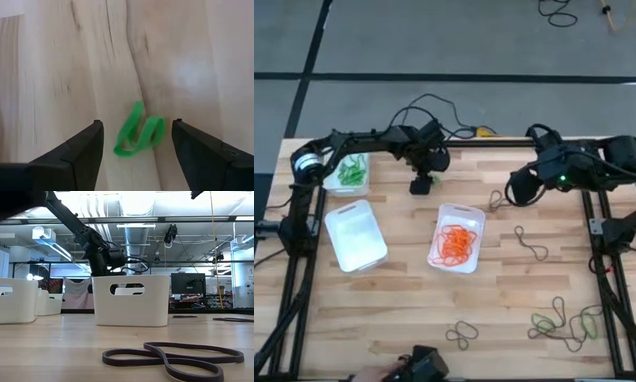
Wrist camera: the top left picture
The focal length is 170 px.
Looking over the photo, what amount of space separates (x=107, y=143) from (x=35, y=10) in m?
0.113

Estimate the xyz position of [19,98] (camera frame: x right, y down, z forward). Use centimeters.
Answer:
(-8.2, 0.2, 12.7)

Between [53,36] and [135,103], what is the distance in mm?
78

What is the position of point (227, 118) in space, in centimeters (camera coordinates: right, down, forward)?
(7.0, 1.6, 11.9)

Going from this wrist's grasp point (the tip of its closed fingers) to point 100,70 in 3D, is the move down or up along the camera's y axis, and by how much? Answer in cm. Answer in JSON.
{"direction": "up", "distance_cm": 3.8}

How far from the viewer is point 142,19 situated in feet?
0.401

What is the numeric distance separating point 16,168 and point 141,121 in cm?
9.4

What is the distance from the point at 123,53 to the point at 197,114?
67 mm

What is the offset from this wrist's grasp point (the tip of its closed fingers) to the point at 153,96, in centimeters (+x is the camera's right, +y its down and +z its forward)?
(1.1, -2.0, 1.2)

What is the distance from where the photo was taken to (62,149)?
0.218 feet

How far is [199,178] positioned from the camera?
0.076 meters

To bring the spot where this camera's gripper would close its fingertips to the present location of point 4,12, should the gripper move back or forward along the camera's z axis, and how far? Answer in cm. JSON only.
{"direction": "forward", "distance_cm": 1.8}

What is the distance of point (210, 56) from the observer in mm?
120

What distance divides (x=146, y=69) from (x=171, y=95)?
2.5cm

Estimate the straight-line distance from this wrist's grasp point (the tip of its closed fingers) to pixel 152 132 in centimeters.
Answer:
1.4

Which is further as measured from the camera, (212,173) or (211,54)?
(211,54)

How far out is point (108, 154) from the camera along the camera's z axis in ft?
0.406

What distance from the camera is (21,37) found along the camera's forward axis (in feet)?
0.417

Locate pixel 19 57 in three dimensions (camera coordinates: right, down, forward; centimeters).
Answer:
(-8.1, -2.9, 12.7)

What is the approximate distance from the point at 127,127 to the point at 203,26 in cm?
8.8

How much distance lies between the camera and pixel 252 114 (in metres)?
0.118

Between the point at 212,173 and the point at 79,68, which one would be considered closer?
the point at 212,173

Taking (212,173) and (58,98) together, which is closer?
(212,173)

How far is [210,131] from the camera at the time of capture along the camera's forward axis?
0.393 feet

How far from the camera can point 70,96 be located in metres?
0.125
